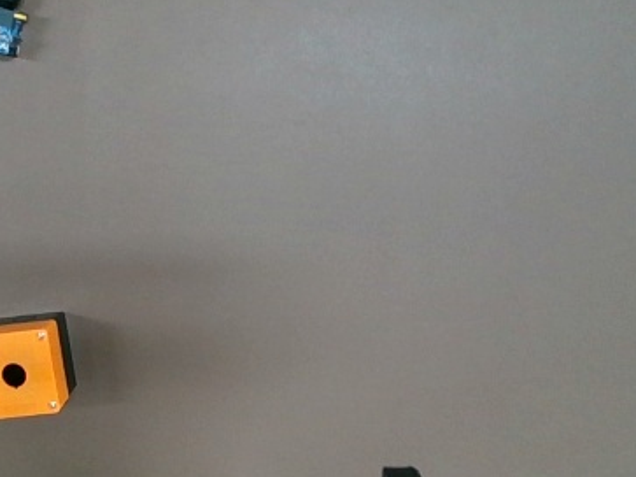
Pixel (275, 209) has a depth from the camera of 25 in.
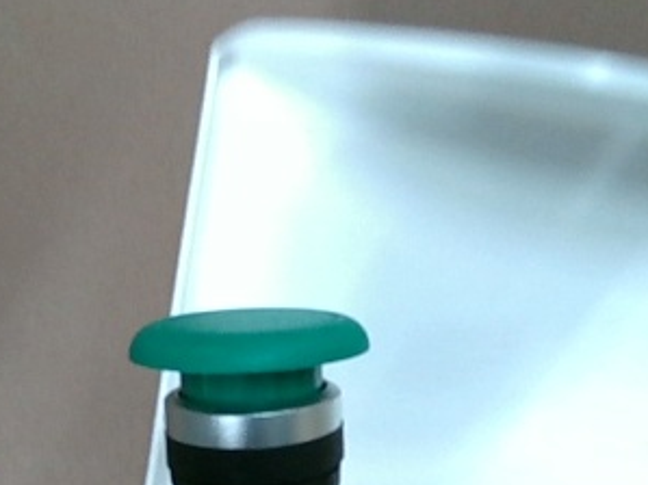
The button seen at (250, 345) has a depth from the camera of 5 in.
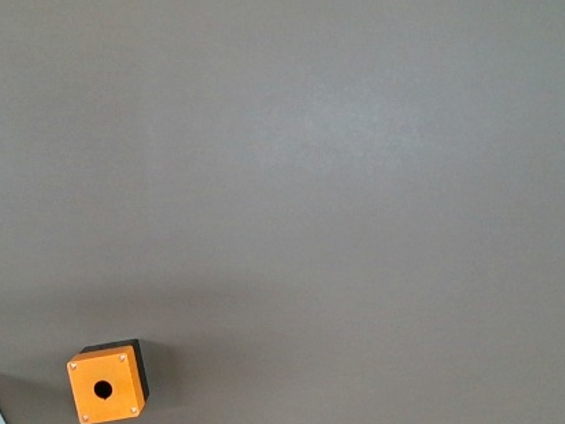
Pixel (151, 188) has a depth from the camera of 25 in.
